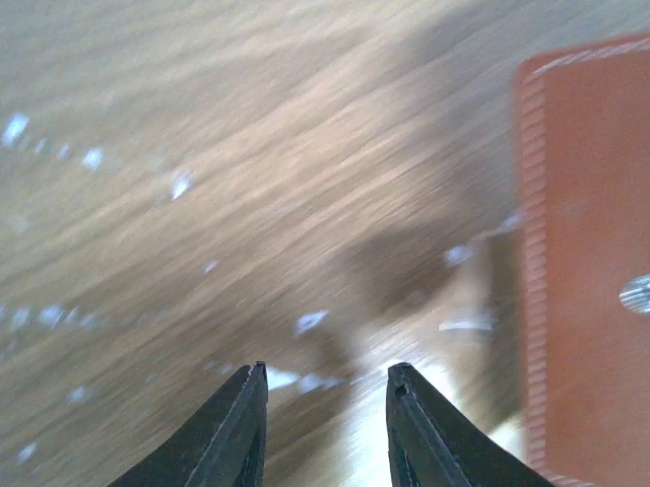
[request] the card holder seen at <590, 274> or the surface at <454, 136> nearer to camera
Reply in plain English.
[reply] The card holder seen at <590, 274>, it seems.
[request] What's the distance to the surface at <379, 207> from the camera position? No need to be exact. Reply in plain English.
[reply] That's 11 centimetres.
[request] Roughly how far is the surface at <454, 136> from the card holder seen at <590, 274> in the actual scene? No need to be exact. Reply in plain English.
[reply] It's about 6 centimetres.
